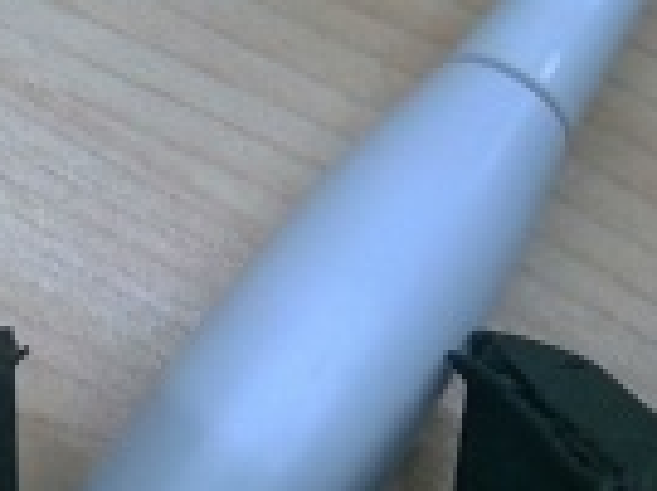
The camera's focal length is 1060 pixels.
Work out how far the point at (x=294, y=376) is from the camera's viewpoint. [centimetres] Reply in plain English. The point at (x=294, y=376) is at a depth of 10.0cm.
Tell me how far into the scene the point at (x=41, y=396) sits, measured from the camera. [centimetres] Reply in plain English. The estimated depth of the point at (x=41, y=396) from the camera is 11.7cm.
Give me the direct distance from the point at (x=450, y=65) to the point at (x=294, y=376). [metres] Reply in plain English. A straight line from the point at (x=450, y=65) to the point at (x=294, y=376) would be 0.044m long.
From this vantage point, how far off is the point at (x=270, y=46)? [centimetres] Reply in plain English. In camera coordinates, the point at (x=270, y=46) has a depth of 13.3cm.
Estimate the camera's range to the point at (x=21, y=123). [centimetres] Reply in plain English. From where the picture was taken, the point at (x=21, y=123) is about 12.6cm away.
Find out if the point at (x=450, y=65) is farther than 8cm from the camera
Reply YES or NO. YES
